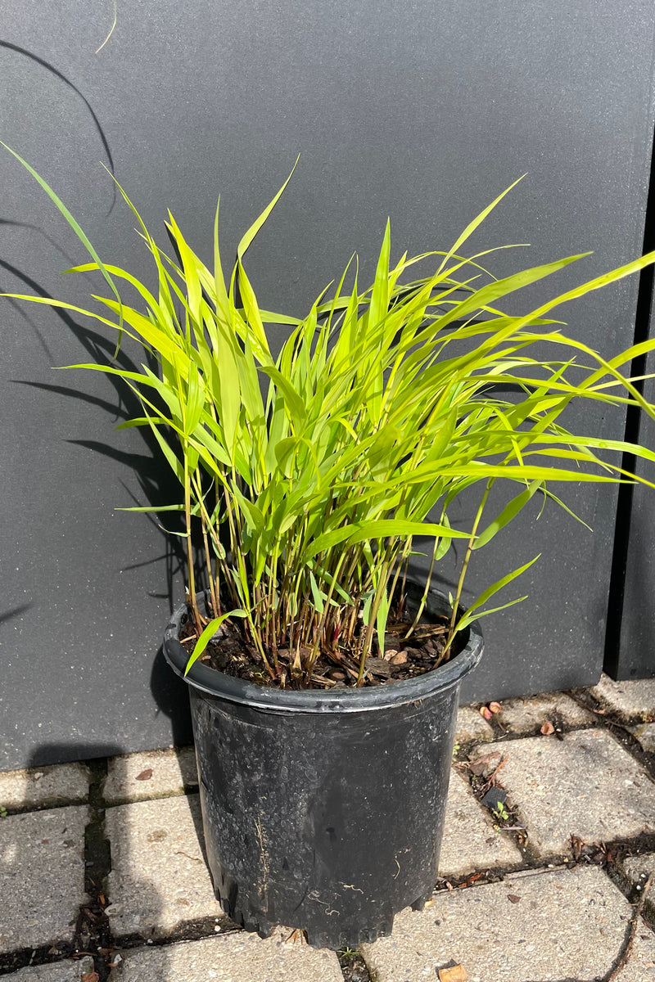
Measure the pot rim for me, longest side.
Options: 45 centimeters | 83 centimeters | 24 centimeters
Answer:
24 centimeters
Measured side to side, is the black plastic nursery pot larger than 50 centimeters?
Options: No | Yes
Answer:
No
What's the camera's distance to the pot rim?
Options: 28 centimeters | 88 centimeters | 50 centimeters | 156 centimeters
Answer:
88 centimeters
